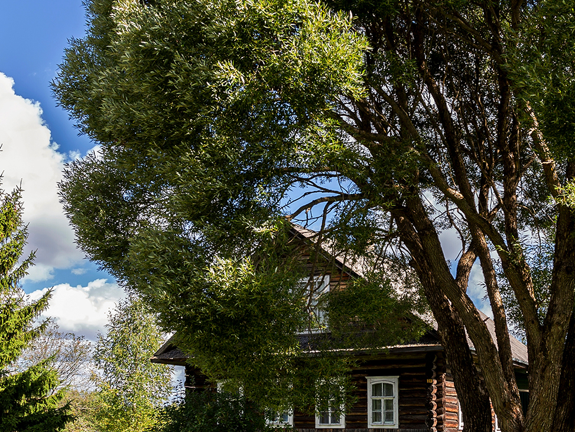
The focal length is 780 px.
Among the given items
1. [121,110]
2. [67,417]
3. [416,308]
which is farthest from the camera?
[67,417]

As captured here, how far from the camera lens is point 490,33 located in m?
13.4

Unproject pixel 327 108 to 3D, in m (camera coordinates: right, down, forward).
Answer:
(0.59, -1.60, 11.48)

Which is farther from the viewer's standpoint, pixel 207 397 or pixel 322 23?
pixel 207 397

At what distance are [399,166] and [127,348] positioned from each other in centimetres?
2551

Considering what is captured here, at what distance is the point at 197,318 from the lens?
12178 mm

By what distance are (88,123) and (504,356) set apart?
941cm

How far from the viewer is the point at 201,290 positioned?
1207cm

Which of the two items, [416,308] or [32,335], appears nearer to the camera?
[416,308]

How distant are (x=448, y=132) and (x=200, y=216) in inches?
197

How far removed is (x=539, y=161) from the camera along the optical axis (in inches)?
574

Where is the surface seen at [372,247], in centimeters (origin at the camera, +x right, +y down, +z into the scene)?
(171, 61, 1572)

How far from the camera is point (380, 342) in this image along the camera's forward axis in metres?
16.6

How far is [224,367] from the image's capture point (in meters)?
12.9

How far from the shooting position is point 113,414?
34.1m

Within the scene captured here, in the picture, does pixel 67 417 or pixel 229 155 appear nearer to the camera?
pixel 229 155

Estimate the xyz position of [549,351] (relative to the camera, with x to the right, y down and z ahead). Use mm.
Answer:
(4441, 2286, 13121)

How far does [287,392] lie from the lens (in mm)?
13868

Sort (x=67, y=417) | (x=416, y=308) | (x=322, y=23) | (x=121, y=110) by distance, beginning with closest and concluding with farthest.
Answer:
1. (x=322, y=23)
2. (x=121, y=110)
3. (x=416, y=308)
4. (x=67, y=417)

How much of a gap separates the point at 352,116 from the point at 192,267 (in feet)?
13.2

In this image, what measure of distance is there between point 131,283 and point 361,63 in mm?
5936

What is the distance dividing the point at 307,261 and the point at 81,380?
3292 cm

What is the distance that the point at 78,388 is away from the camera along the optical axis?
45.5 metres
